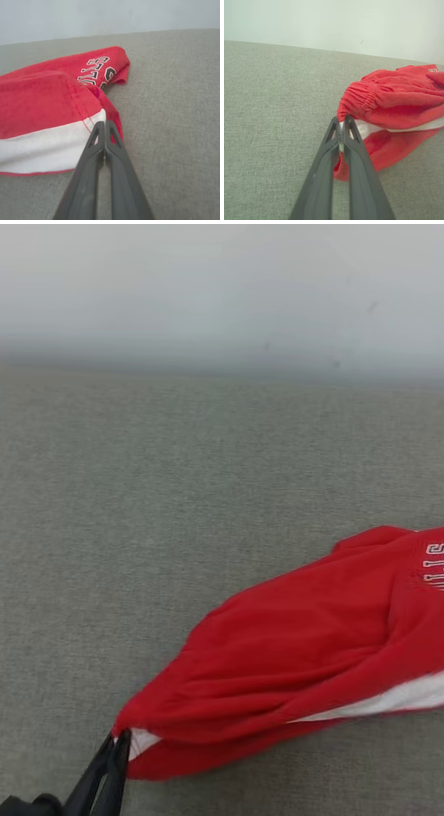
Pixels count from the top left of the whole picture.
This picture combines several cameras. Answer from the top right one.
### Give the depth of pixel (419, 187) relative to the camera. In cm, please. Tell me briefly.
The camera sees pixel (419, 187) at a depth of 15.8 cm.

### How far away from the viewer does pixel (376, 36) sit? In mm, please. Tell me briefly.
From the lens, pixel (376, 36) is about 602 mm away.

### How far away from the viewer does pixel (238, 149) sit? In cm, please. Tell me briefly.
Measured from the camera, pixel (238, 149) is 15.7 cm away.

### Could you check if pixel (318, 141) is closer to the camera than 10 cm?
no

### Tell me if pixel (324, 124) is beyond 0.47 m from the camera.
no

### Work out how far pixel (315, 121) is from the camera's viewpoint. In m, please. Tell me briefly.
The estimated depth of pixel (315, 121) from the camera is 0.199 m.

